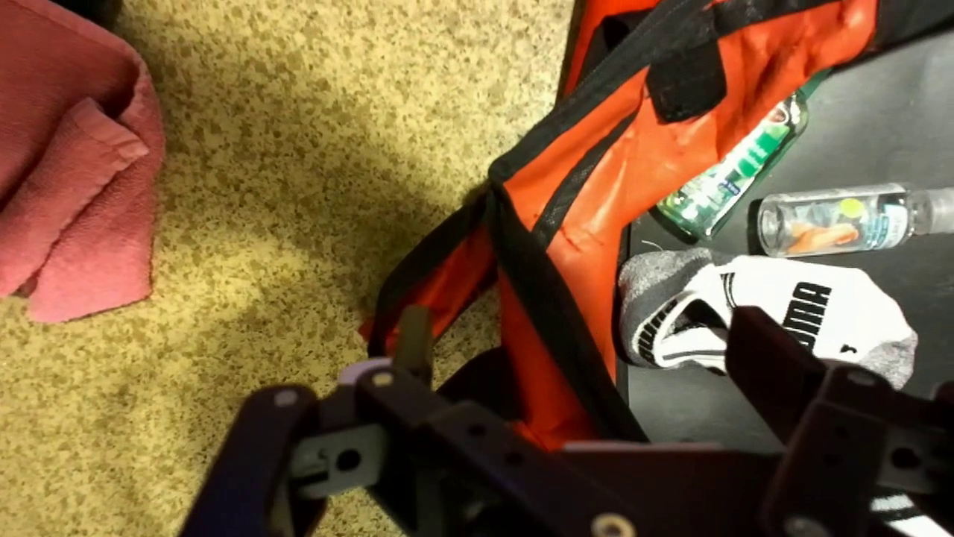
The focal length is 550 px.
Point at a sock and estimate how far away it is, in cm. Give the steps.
Pixel: (774, 286)
Edges: (623, 303), (911, 327)
Size in the image = sqrt((911 - 623)^2 + (327 - 303)^2) = 289 px
Real size ≈ 16.4 cm
Depth = focal length * real size / size in the image = 550 * 16.4 / 289 = 31.2 cm
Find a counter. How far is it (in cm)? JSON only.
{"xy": [297, 186], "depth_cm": 33.7}
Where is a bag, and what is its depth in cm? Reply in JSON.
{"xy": [648, 179], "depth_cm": 28.8}
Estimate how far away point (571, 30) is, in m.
0.319
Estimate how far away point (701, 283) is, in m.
0.296
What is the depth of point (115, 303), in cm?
32.9
